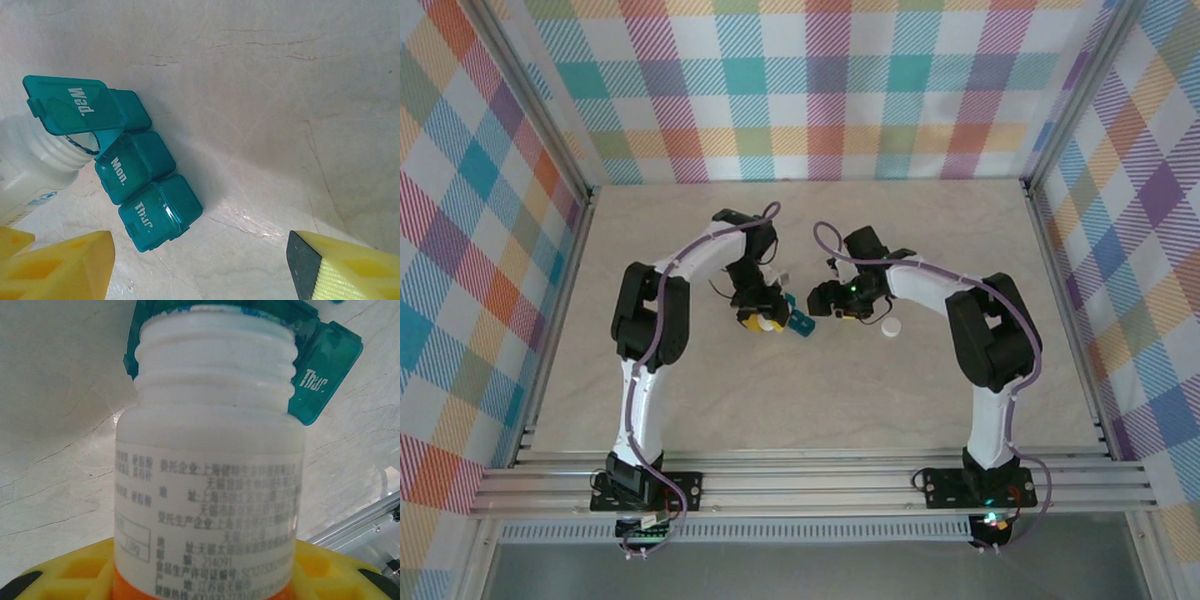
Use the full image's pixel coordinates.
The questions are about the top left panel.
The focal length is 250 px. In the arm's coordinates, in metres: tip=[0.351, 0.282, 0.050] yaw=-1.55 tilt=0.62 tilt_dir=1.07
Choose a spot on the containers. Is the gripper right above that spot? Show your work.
Containers: at (147, 181)
Where the gripper would land: (238, 210)
Error right in the image: about -0.040 m
Error up in the image: about 0.016 m
Image right, in the arm's axes = (cos(yaw), sin(yaw)) = (cos(-1.55), sin(-1.55)) = (0.021, -1.000)
Image up, in the arm's axes = (-sin(yaw), cos(yaw)) = (1.000, 0.021)
Move = error right * image right + error up * image up = -0.040 * (0.021, -1.000) + 0.016 * (1.000, 0.021) = (0.015, 0.040) m
New position = tip + move = (0.351, 0.282) + (0.015, 0.040) = (0.366, 0.322) m
Length of the move = sqrt(0.015^2 + 0.040^2) = 0.043 m
Lined up (within 0.02 m)? 0.043 >= 0.02, so no
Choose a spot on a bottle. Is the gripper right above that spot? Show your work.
Bottle: at (31, 166)
Where the gripper would land: (238, 210)
Error right in the image: about -0.072 m
Error up in the image: about 0.028 m
Image right, in the arm's axes = (cos(yaw), sin(yaw)) = (cos(-1.55), sin(-1.55)) = (0.021, -1.000)
Image up, in the arm's axes = (-sin(yaw), cos(yaw)) = (1.000, 0.021)
Move = error right * image right + error up * image up = -0.072 * (0.021, -1.000) + 0.028 * (1.000, 0.021) = (0.026, 0.073) m
New position = tip + move = (0.351, 0.282) + (0.026, 0.073) = (0.377, 0.355) m
Length of the move = sqrt(0.026^2 + 0.073^2) = 0.077 m
Lined up (within 0.02 m)? 0.077 >= 0.02, so no
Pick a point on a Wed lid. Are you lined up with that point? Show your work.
Wed lid: at (75, 106)
Where the gripper would land: (238, 210)
Error right in the image: about -0.057 m
Error up in the image: about 0.053 m
Image right, in the arm's axes = (cos(yaw), sin(yaw)) = (cos(-1.55), sin(-1.55)) = (0.021, -1.000)
Image up, in the arm's axes = (-sin(yaw), cos(yaw)) = (1.000, 0.021)
Move = error right * image right + error up * image up = -0.057 * (0.021, -1.000) + 0.053 * (1.000, 0.021) = (0.052, 0.058) m
New position = tip + move = (0.351, 0.282) + (0.052, 0.058) = (0.403, 0.340) m
Length of the move = sqrt(0.052^2 + 0.058^2) = 0.078 m
Lined up (within 0.02 m)? 0.078 >= 0.02, so no
